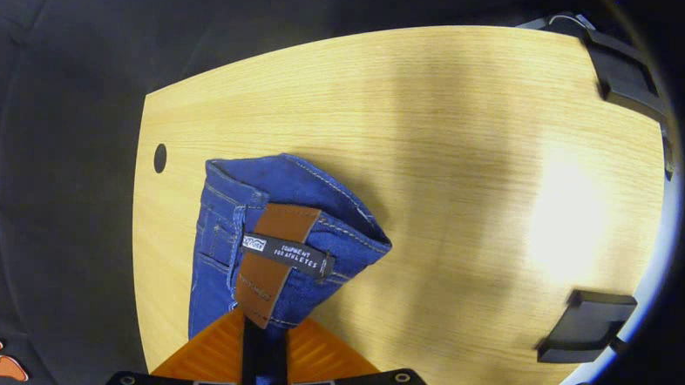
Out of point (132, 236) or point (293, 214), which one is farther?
point (132, 236)

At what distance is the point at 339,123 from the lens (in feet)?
0.706

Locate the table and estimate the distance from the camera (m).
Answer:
[440,157], 0.178 m

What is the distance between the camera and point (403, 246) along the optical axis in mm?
190

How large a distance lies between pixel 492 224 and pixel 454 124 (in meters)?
0.075

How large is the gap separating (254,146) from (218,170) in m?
0.045

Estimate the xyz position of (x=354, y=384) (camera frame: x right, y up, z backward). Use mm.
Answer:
(9, -66, -68)

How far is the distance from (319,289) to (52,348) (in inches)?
25.90

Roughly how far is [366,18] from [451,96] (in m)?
0.593

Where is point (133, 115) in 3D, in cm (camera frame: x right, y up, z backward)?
(-41.6, 18.7, -43.4)

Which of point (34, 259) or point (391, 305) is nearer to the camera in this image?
point (391, 305)

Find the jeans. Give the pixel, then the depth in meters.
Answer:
[274,235], 0.134 meters

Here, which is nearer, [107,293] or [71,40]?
[71,40]

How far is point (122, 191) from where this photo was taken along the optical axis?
43.4 centimetres

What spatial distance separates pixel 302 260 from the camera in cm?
11.9

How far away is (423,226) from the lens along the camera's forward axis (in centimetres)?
18.4

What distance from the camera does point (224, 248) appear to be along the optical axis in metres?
0.236

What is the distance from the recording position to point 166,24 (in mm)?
374

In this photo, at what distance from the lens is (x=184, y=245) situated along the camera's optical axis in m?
0.337
